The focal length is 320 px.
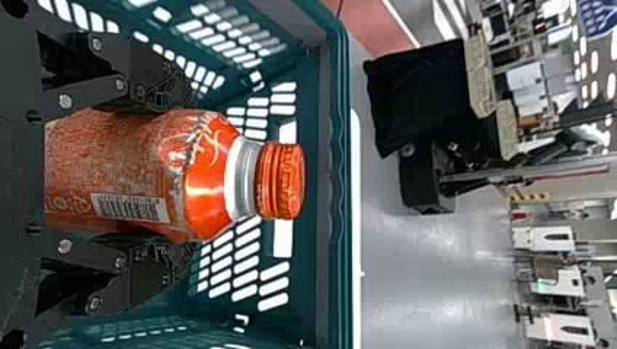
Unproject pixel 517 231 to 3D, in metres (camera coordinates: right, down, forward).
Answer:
(3.915, 1.103, 5.862)

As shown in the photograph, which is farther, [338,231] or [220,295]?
[220,295]

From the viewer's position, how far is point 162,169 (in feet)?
0.44

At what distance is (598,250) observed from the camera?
5.61 metres

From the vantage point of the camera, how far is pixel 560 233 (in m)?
5.52

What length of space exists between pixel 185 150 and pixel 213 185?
0.064ft

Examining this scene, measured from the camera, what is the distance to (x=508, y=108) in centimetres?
294.3

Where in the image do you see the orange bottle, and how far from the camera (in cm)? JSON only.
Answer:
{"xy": [202, 175], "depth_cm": 13.9}

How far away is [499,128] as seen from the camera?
107.68 inches

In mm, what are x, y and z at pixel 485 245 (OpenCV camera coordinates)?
(2398, 976, 4251)

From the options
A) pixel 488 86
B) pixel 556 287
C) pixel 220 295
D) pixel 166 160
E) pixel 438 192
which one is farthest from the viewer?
pixel 556 287

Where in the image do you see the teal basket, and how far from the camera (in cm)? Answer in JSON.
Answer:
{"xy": [331, 218], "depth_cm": 26.6}

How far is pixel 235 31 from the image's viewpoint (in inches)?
12.02

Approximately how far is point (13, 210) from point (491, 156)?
2.91 metres

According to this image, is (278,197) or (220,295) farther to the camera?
(220,295)

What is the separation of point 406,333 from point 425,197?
3.338 ft

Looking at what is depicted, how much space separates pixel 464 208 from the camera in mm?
3787

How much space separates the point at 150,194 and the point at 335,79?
0.658 feet

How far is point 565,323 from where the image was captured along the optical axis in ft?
16.75
